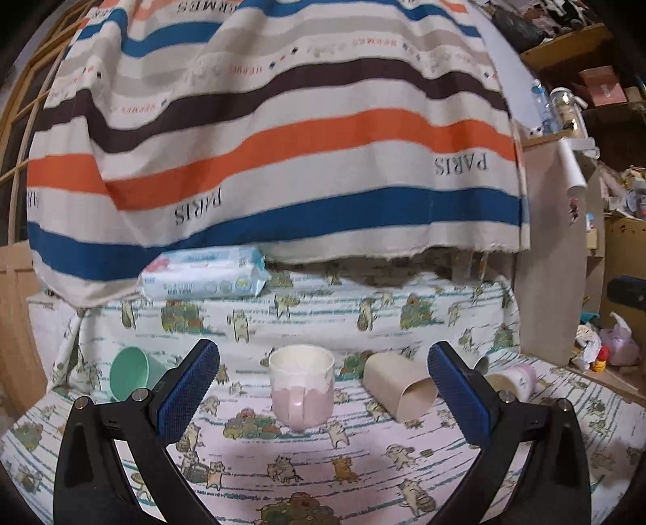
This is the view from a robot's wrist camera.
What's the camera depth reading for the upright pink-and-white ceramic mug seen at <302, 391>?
About 25.2 centimetres.

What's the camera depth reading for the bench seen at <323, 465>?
About 21.0 centimetres.

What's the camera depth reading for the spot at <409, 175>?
About 35.9 centimetres.

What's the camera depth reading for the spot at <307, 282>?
About 46.2 centimetres.

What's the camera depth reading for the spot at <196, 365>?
About 8.6 centimetres.

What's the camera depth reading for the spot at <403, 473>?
About 18.7 centimetres.

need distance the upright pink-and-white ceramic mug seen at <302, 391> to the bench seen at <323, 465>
About 9.3 centimetres.

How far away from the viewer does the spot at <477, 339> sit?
About 45.5 centimetres.

